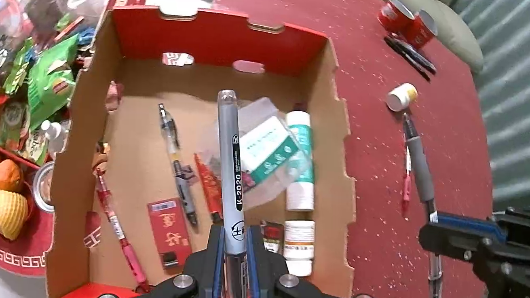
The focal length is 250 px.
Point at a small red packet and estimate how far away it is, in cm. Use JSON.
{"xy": [171, 240], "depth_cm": 22.9}
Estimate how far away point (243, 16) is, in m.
0.22
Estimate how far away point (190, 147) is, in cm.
26.5
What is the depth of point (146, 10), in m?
0.20
